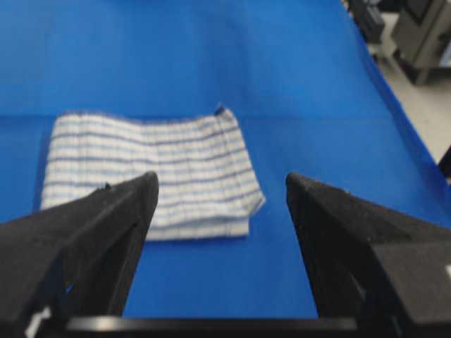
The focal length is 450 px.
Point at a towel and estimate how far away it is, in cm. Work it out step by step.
Pixel: (210, 193)
Edge pixels: (45, 177), (254, 173)
Span in pixels = √((254 − 45)² + (177 − 173)²) = 209 px
Physical span ≈ 18.9 cm
Depth = focal length × physical span / span in pixels = 450 × 18.9 / 209 = 40.7 cm
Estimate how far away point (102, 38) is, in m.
0.56
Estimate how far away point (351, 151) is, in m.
0.47
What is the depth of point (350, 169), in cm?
45.5
